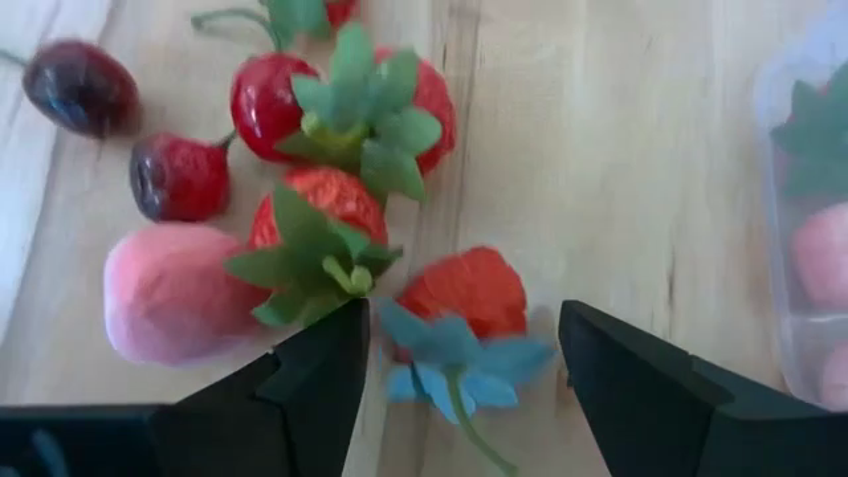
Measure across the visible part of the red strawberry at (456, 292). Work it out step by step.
True size ≈ 2.9 cm
Edge pixels: (403, 292), (524, 292)
Size in pixels = 524 - 403 = 121 px
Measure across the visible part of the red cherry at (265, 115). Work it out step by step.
True size ≈ 2.5 cm
Edge pixels: (256, 154), (281, 53)
Size in pixels = sqrt((281 - 256)^2 + (154 - 53)^2) = 104 px
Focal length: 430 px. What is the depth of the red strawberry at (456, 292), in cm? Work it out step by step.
Distance = focal length * true size / size in pixels = 430 * 2.9 / 121 = 10.3 cm
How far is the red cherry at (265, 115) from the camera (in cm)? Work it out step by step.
Distance = focal length * true size / size in pixels = 430 * 2.5 / 104 = 10.3 cm
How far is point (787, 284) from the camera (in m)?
0.12
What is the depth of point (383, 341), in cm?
11.1
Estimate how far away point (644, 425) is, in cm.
7.2
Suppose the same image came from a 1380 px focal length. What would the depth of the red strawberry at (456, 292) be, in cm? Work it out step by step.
Distance = focal length * true size / size in pixels = 1380 * 2.9 / 121 = 33.1 cm
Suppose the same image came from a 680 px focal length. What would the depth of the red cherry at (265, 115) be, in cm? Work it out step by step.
Distance = focal length * true size / size in pixels = 680 * 2.5 / 104 = 16.3 cm
